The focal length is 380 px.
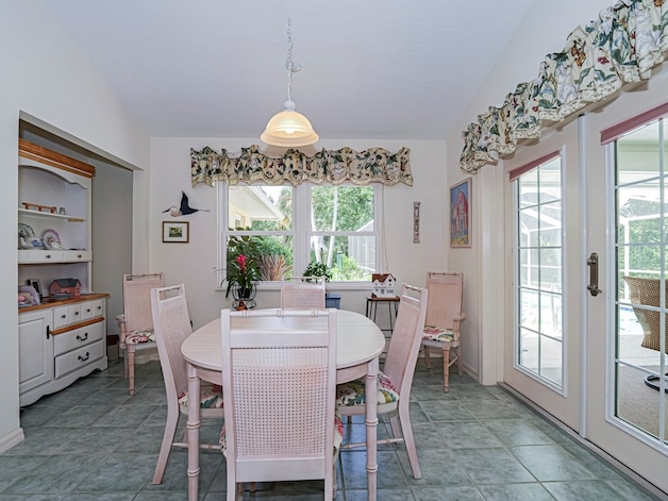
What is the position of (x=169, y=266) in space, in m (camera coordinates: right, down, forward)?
(-1.85, 0.18, 4.26)

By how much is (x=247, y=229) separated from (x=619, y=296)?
354 cm

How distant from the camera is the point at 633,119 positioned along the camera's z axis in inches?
75.9

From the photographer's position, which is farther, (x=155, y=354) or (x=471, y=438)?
(x=155, y=354)

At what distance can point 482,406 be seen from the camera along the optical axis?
2901 millimetres

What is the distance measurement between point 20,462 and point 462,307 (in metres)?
3.60

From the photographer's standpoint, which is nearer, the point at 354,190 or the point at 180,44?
the point at 180,44

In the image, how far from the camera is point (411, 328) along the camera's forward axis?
2039 millimetres

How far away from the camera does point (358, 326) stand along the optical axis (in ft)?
7.72

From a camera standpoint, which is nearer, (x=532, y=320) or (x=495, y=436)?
(x=495, y=436)

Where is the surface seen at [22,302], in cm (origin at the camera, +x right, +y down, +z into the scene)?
(-246, 41, 300)

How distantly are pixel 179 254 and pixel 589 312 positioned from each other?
152 inches

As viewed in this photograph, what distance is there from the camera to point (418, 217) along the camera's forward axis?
14.4ft

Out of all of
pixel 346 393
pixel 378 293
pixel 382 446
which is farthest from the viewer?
pixel 378 293

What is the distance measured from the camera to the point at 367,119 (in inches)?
155

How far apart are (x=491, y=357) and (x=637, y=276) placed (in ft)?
5.44

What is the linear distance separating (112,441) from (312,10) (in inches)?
126

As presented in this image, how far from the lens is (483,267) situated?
134 inches

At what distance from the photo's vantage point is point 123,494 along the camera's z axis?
185cm

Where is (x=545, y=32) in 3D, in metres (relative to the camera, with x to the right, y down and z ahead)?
(1.42, -1.47, 2.54)

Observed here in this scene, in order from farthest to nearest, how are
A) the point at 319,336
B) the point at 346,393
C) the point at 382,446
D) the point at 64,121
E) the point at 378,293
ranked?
the point at 378,293, the point at 64,121, the point at 382,446, the point at 346,393, the point at 319,336

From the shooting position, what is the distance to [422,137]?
170 inches

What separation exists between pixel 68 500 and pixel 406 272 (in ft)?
11.4
